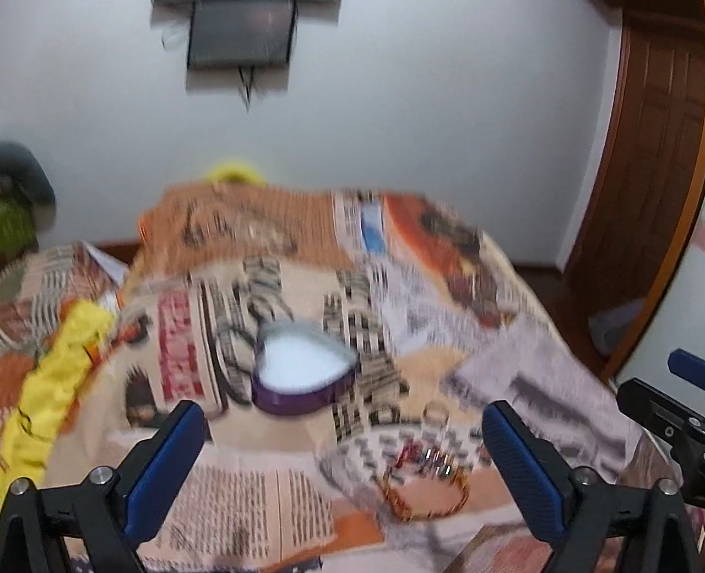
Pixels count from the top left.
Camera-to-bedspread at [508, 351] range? About 41.3cm
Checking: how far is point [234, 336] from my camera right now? About 33.6cm
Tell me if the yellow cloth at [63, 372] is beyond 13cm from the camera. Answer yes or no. Yes
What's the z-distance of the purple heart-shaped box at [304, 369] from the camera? About 30.0cm
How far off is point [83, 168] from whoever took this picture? About 107.4cm
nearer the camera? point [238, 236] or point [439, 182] Point [238, 236]
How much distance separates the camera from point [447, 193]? About 164.4cm
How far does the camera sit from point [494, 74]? About 133.7cm
